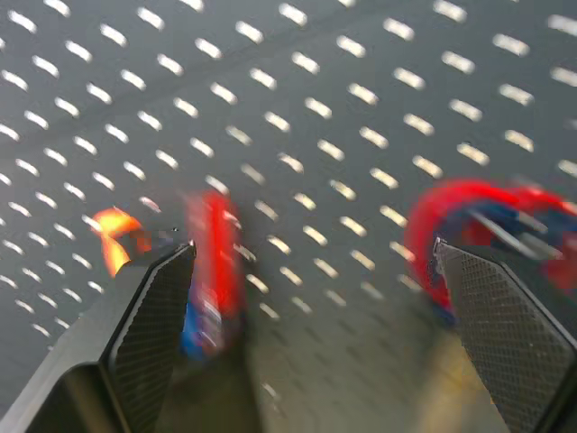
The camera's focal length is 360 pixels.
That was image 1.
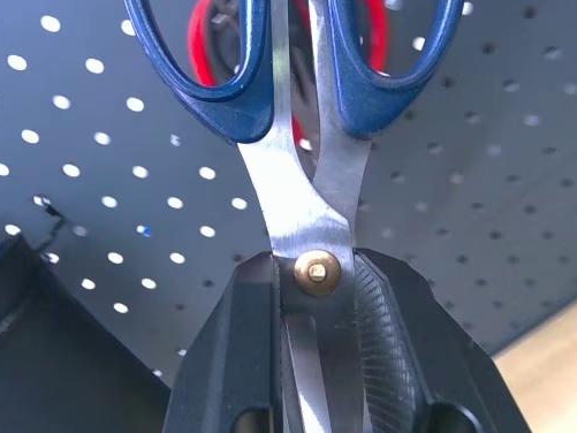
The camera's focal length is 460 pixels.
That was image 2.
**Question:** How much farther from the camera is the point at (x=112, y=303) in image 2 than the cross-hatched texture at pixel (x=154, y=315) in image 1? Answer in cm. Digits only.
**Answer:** 18.3

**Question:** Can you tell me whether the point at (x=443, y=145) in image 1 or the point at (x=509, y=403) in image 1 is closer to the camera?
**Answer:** point at (x=509, y=403) in image 1

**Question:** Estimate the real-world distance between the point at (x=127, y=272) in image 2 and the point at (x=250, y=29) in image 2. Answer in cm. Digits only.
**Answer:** 19.4

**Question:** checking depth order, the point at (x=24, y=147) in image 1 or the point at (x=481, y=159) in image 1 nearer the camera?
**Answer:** point at (x=481, y=159) in image 1

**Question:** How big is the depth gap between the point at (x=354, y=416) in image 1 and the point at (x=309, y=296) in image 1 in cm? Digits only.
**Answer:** 4.9

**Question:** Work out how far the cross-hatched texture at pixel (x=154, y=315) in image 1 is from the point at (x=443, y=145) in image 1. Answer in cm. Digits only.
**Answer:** 16.2

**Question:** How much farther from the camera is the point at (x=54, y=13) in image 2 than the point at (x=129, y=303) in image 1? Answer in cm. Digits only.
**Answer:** 12.3

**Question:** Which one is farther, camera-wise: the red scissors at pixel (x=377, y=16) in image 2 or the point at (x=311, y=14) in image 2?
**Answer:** red scissors at pixel (x=377, y=16) in image 2

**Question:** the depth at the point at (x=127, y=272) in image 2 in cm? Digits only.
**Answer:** 24.7

